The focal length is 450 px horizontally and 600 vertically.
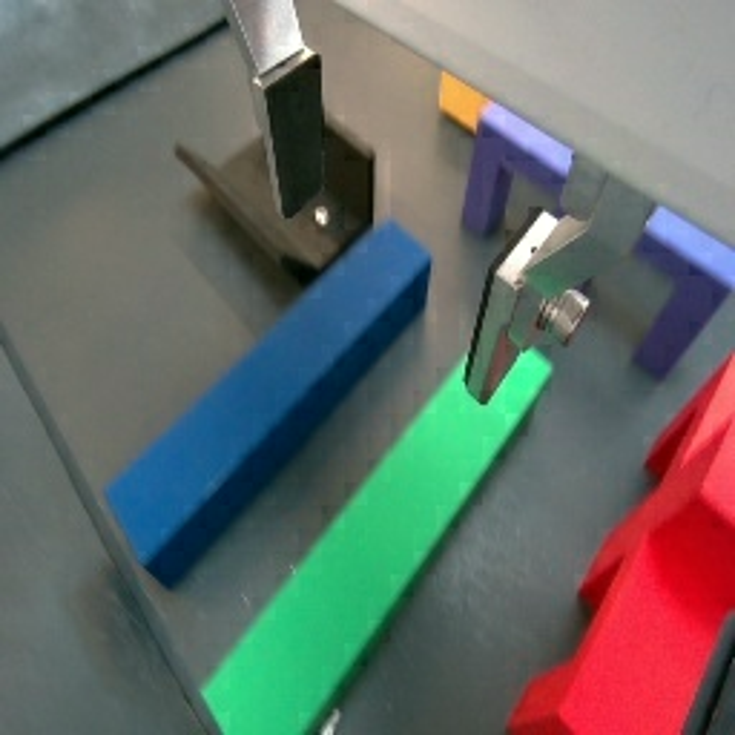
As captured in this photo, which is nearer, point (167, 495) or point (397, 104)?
point (167, 495)

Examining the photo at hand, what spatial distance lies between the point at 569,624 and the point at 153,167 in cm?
38.2

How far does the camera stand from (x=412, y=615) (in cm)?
22.1

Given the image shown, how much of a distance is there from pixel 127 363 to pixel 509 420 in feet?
0.771

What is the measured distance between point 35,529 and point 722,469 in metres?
0.287

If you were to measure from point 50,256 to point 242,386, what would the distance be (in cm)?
20.4

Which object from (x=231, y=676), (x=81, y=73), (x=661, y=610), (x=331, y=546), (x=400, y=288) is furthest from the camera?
(x=81, y=73)

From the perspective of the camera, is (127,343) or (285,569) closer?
(285,569)

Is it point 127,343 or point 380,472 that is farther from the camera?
point 127,343

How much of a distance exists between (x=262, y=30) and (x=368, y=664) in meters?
0.202

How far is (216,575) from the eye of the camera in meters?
0.231

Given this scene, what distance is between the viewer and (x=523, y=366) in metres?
0.238

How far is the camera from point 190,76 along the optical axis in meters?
0.426

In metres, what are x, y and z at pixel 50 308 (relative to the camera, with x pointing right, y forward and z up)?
(-0.215, 0.308, 0.031)

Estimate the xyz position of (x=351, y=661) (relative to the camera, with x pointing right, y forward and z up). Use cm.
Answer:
(-0.3, 18.1, -9.0)

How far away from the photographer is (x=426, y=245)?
328mm

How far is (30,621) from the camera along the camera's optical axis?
0.617 feet

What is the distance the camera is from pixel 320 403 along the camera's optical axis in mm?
253

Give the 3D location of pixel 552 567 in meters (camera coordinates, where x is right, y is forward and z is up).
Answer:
(0.100, 0.230, -0.078)

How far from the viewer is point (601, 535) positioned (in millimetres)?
237

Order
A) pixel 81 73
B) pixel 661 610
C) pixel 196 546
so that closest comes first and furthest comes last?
pixel 661 610
pixel 196 546
pixel 81 73

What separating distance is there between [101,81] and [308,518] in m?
0.370

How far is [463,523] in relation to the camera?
240 millimetres
